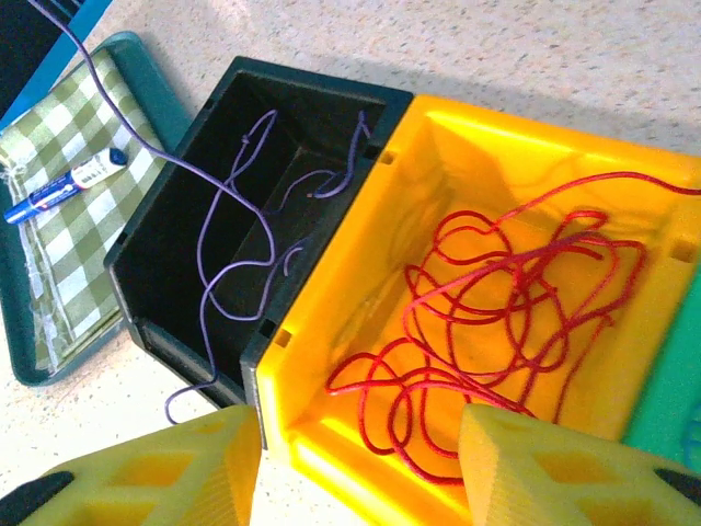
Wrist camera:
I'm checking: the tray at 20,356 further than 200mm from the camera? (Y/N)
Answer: Y
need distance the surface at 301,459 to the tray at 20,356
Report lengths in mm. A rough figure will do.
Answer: 267mm
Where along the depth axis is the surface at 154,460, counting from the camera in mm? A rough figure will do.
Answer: 72mm
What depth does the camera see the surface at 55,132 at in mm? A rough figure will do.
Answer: 424mm
